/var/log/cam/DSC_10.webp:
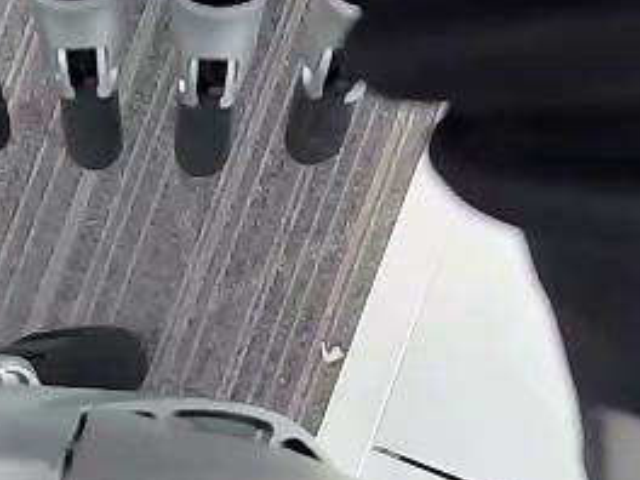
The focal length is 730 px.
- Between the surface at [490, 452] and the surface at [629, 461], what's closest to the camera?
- The surface at [629, 461].
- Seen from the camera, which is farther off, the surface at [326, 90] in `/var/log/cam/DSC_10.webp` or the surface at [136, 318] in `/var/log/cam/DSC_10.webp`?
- The surface at [136, 318] in `/var/log/cam/DSC_10.webp`.
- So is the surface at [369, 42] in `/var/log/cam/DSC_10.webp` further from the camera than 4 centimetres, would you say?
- Yes.
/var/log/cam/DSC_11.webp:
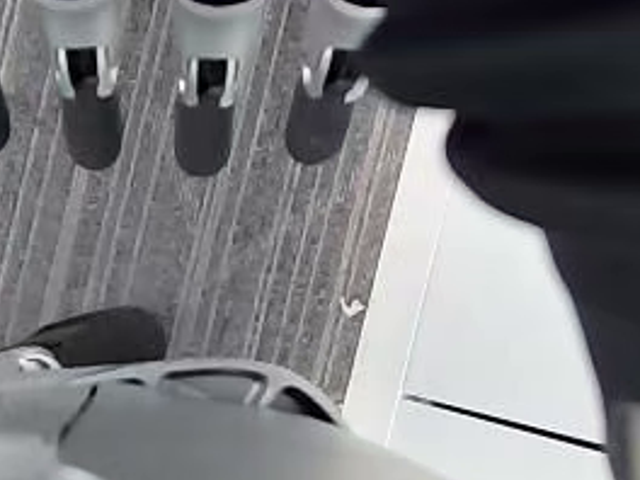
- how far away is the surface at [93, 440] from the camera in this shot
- 8.7 centimetres.
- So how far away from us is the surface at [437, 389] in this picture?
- 51.8 centimetres.
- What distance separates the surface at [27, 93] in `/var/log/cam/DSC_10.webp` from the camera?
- 49.5 centimetres.
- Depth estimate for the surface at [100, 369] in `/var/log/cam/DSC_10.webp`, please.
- 51.3 centimetres.
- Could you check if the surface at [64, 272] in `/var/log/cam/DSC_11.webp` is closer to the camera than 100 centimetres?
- Yes.
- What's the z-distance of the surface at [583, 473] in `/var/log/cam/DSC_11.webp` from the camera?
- 38.1 centimetres.
